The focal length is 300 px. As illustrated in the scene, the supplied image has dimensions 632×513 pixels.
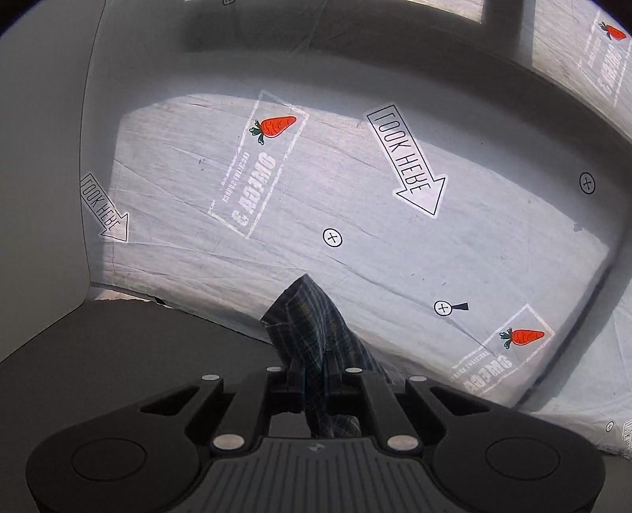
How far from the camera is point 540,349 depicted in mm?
330

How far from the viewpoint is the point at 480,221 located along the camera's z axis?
0.304 metres

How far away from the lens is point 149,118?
35.0cm

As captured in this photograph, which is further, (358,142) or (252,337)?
(252,337)

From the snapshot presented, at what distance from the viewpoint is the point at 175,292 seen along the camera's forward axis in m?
0.456

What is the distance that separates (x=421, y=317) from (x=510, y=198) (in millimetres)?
201

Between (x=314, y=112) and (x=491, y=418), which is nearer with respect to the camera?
(x=491, y=418)

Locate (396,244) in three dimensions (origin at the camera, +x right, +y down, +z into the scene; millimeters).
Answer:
(104, -53, 356)

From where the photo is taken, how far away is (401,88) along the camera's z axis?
0.877 feet

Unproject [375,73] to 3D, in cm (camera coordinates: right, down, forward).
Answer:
(7.1, -24.5, 26.9)

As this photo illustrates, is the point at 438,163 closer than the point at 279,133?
Yes

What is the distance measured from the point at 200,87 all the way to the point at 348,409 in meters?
0.441

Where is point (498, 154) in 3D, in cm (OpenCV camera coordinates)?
(20.9, -15.1, 26.1)

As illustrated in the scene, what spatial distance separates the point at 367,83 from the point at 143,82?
349mm

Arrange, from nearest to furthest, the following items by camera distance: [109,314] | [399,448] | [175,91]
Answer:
[399,448] → [175,91] → [109,314]

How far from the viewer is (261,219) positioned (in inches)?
15.66

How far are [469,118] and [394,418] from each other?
328mm

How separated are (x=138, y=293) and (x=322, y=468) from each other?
0.495 metres

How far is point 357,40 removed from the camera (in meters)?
0.254

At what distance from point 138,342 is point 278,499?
0.405 m

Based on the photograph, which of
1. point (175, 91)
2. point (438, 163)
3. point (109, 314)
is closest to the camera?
point (438, 163)

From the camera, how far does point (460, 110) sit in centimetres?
25.5

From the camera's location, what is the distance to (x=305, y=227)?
385mm
